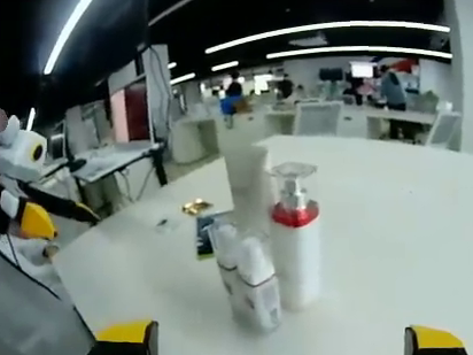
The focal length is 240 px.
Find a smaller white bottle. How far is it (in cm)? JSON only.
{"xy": [256, 274], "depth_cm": 20.2}
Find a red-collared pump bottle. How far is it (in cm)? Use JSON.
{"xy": [295, 215], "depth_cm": 21.4}
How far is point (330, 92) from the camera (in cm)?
448.7
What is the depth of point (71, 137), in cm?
337.8
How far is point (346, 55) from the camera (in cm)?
422.4
